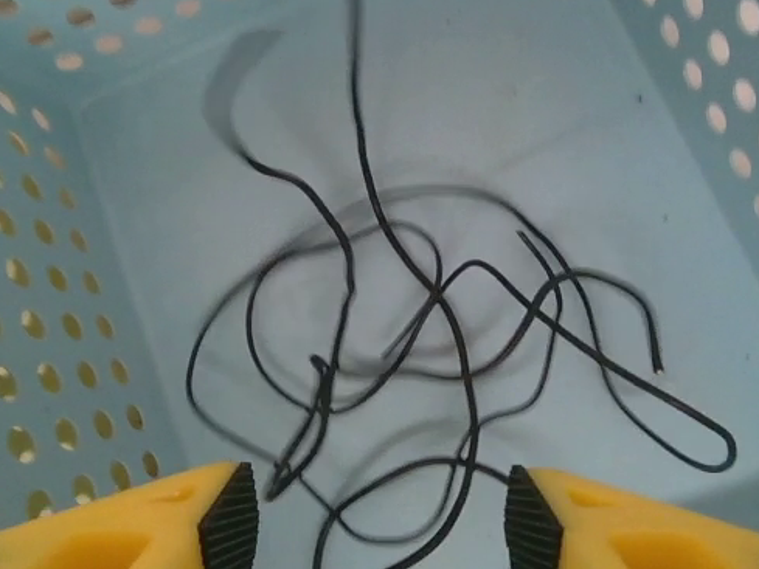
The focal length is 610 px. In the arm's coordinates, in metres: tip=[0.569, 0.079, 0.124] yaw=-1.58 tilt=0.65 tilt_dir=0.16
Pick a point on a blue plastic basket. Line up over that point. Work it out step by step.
Blue plastic basket: at (638, 58)
Spot straight below the gripper: (423, 434)
Gap right in the picture ≈ 0.072 m
Gap up in the picture ≈ 0.121 m
Picture right, in the arm's axes = (cos(yaw), sin(yaw)) = (cos(-1.58), sin(-1.58)) = (-0.009, -1.000)
Picture up, in the arm's axes = (-sin(yaw), cos(yaw)) = (1.000, -0.009)
Move = gap right × picture right + gap up × picture up = 0.072 × (-0.009, -1.000) + 0.121 × (1.000, -0.009) = (0.120, -0.073) m
Goal = tip + move = (0.569, 0.079) + (0.120, -0.073) = (0.689, 0.006) m
Distance to move = √(0.120² + (-0.073)²) = 0.140 m
Lined up before moving (within 0.02 m)? 0.140 ≥ 0.02, so no
